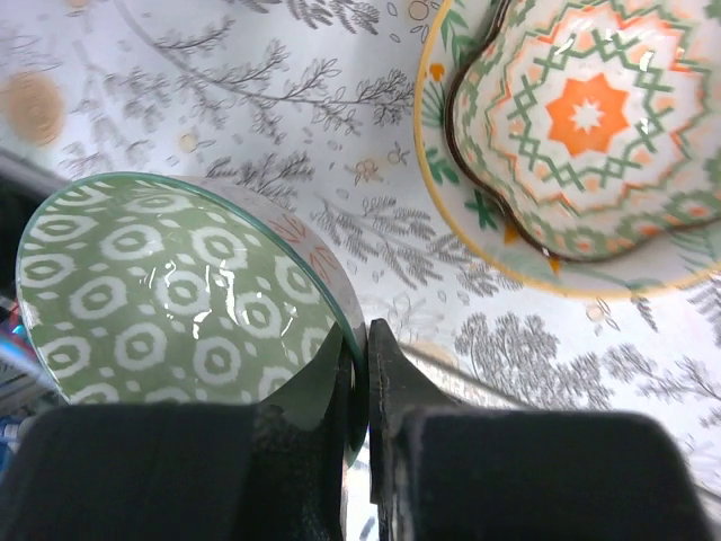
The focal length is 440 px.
the surface at (x=628, y=396) observed depth (metres):
0.211
the surface at (x=169, y=258) observed depth (metres):
0.163
the surface at (x=499, y=118) observed depth (metres):
0.169
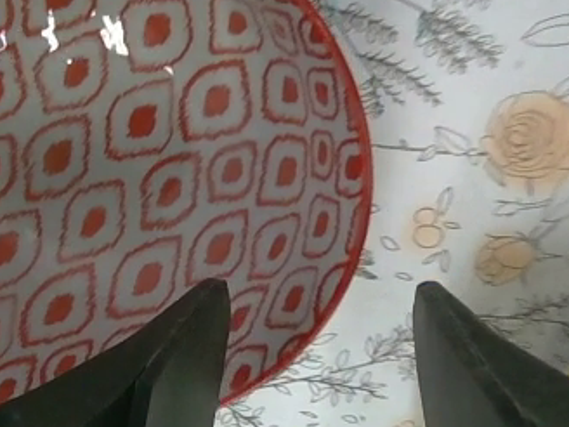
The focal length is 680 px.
the surface at (x=469, y=136) observed depth (metres):
0.193
the surface at (x=302, y=271) observed depth (metres):
0.165
the surface at (x=472, y=295) observed depth (metres):
0.212
